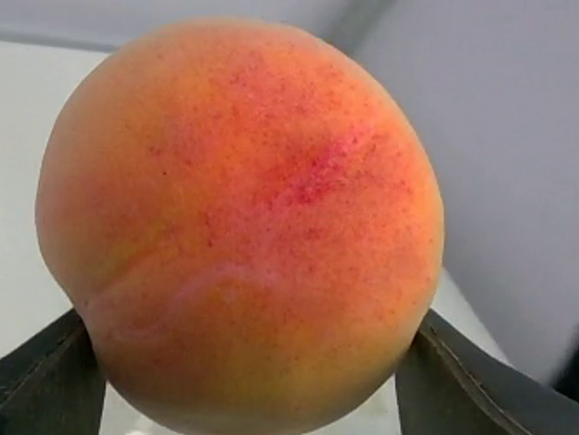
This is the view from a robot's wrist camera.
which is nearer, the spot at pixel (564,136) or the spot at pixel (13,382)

The spot at pixel (13,382).

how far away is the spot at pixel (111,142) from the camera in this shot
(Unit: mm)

~105 millimetres.

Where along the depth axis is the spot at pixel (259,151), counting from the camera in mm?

~103 millimetres.

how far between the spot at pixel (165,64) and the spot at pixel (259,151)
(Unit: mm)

~22 millimetres.

